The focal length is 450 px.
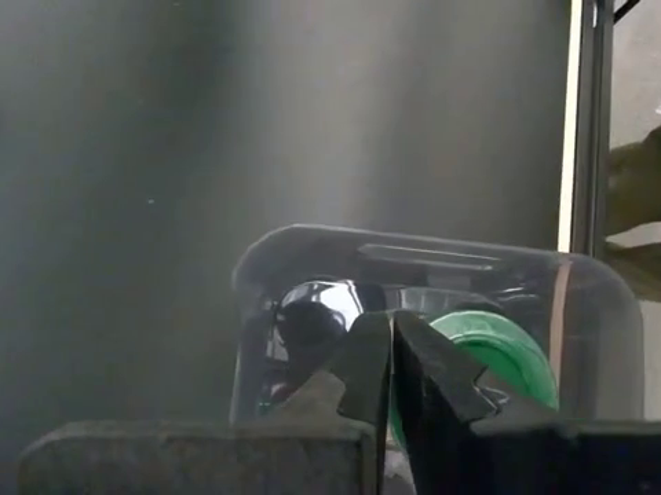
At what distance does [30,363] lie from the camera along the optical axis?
214 mm

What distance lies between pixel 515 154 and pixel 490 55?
0.062m

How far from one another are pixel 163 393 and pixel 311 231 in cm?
10.7

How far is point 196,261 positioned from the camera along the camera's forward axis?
0.745ft

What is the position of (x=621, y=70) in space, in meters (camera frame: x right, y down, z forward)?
(0.764, -0.464, 1.128)

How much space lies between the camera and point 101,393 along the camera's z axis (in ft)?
0.702

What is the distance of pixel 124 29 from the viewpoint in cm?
24.3

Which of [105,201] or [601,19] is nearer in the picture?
[105,201]

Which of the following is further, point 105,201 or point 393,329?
point 105,201

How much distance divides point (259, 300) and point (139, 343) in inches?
2.38

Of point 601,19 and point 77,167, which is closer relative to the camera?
point 77,167

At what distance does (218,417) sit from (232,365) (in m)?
0.025

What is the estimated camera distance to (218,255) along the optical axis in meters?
0.229

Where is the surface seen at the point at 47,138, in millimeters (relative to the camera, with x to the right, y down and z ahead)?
(-142, -55, 230)

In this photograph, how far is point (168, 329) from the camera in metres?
0.221

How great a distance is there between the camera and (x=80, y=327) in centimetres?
21.8

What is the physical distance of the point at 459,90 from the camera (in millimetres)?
254
